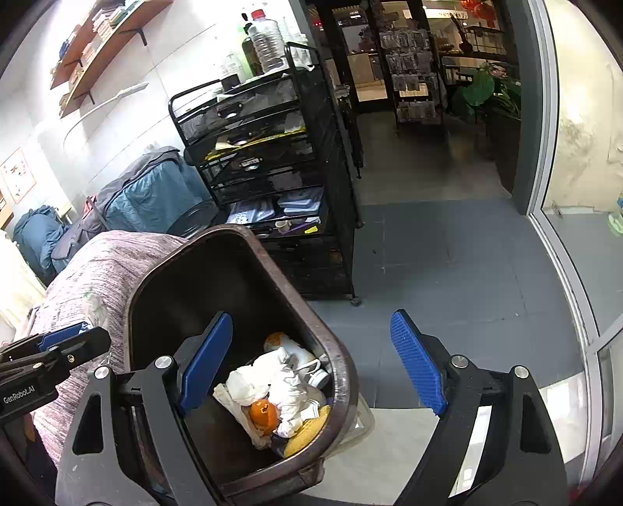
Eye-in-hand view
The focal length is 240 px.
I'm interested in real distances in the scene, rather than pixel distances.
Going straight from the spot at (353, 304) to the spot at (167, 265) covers 0.757m.
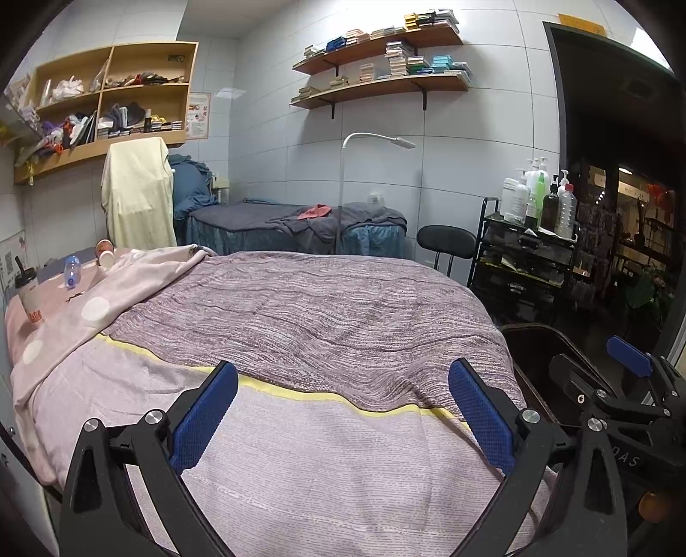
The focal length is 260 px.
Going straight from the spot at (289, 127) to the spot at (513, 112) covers 1.671m.
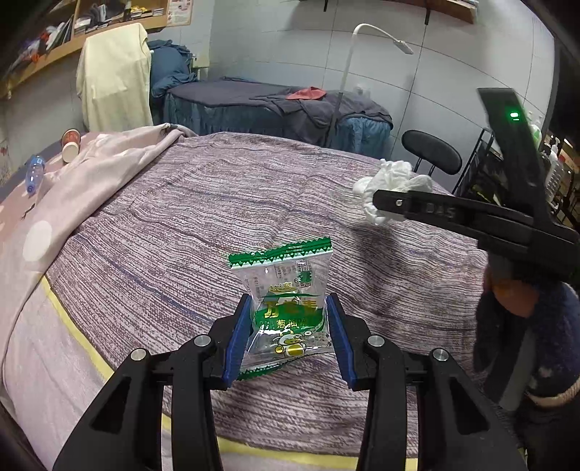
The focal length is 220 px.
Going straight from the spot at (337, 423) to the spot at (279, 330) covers 0.079m.
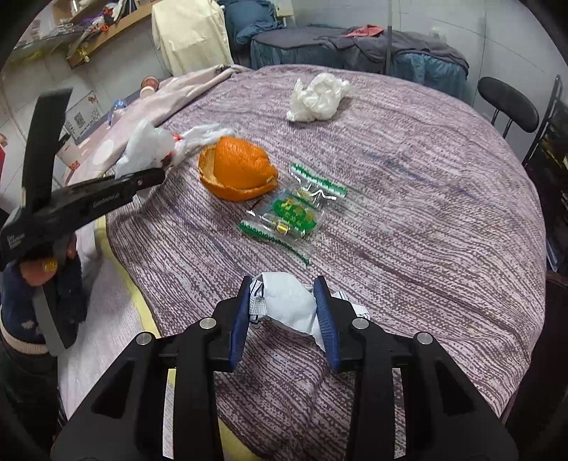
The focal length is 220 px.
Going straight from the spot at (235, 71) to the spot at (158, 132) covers 0.539m.
